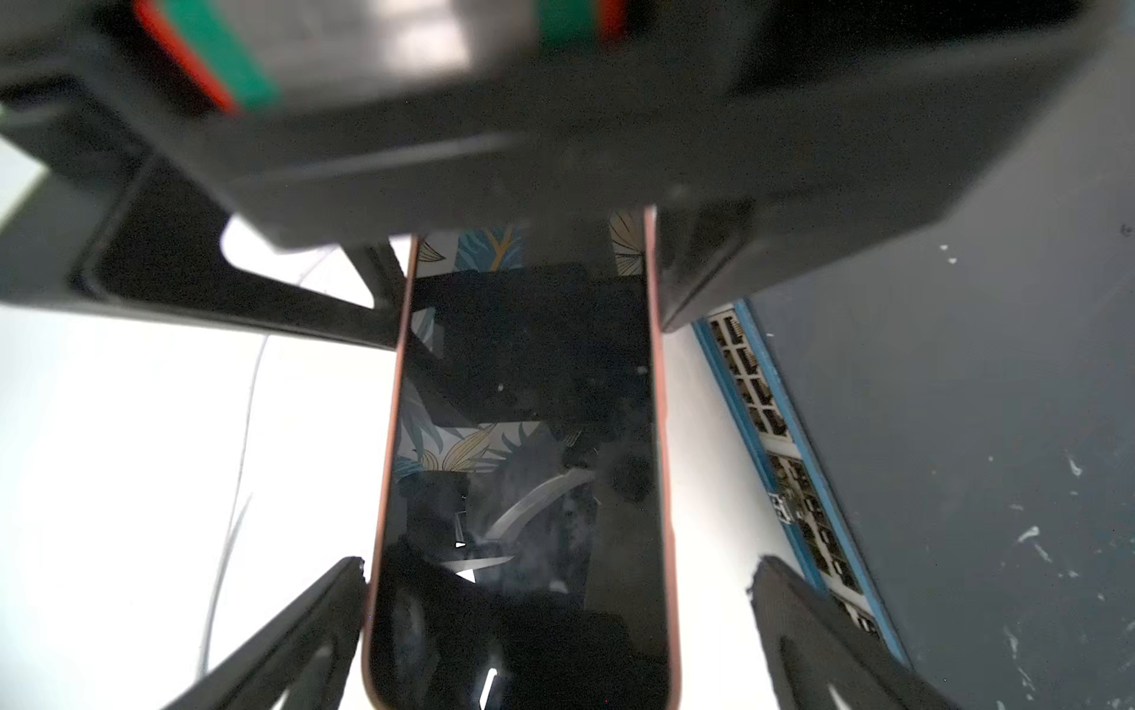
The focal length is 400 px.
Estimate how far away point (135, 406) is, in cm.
17.6
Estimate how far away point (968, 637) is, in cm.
16.2
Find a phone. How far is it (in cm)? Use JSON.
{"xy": [522, 610], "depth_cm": 8.9}
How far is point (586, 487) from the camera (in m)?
0.096
